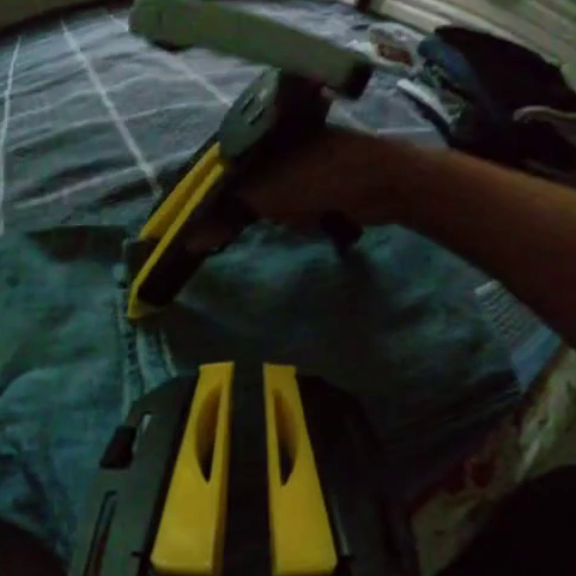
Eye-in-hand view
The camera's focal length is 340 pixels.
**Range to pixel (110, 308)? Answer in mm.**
255 millimetres.

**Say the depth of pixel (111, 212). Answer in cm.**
34.3 centimetres.

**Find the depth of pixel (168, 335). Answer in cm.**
24.8 centimetres.

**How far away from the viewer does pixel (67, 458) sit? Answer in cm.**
16.0 centimetres.

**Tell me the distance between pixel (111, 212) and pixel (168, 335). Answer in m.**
0.185 metres.

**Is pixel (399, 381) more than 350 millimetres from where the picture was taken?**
No.

